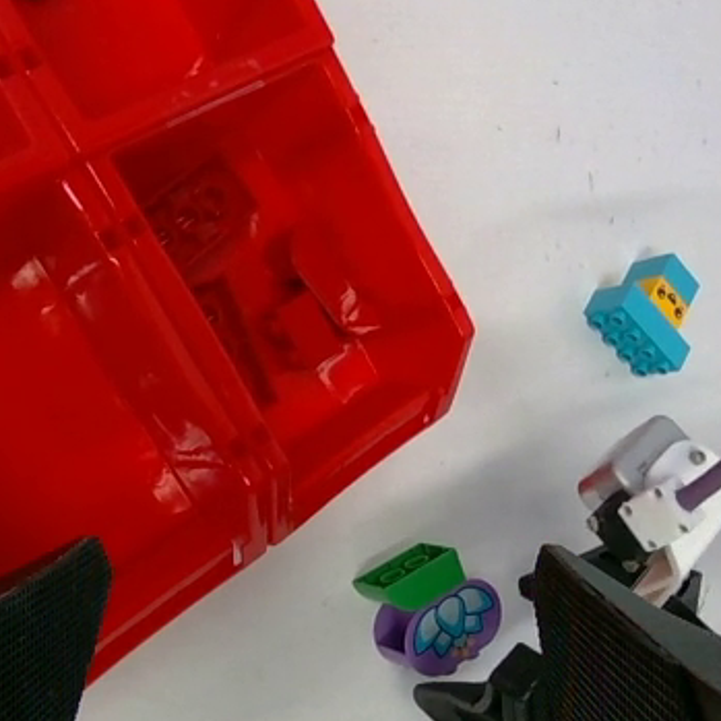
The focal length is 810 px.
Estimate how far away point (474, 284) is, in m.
0.463
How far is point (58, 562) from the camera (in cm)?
12.9
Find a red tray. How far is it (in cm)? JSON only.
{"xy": [58, 265], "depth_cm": 32.8}
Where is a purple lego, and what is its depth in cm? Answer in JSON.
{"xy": [430, 639], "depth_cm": 41.9}
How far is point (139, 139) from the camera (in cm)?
28.7
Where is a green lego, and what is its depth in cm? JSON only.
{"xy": [418, 575], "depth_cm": 41.1}
